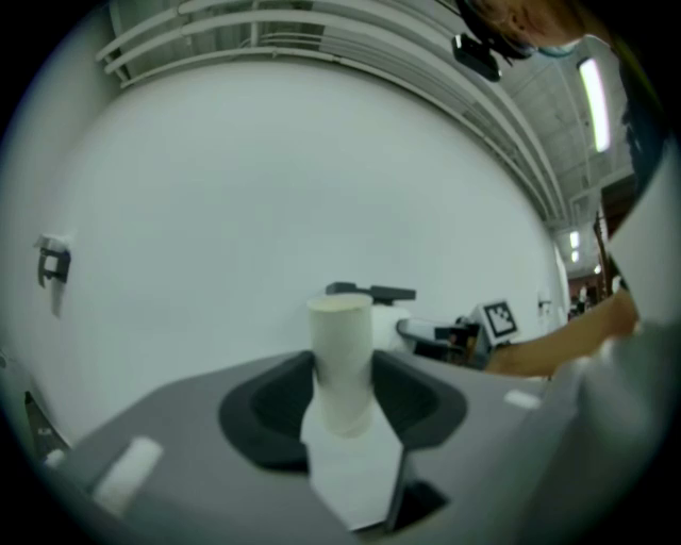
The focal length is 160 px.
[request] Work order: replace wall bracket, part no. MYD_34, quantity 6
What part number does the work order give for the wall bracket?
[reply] MYD_34
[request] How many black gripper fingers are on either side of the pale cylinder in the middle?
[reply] There are two black gripper fingers.
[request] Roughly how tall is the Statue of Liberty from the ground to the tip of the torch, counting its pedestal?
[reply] It is about 93 metres (305 feet) tall, including the pedestal.
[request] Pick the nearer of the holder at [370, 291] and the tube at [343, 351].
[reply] The tube.
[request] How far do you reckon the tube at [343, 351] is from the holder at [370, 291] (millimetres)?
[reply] Approximately 181 mm.
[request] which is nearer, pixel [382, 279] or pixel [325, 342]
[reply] Pixel [325, 342].
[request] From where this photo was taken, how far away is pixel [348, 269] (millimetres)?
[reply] Approximately 366 mm.
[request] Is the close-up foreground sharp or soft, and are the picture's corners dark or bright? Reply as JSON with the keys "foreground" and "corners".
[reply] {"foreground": "soft", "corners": "dark"}
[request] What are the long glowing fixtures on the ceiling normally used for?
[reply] Lighting the room
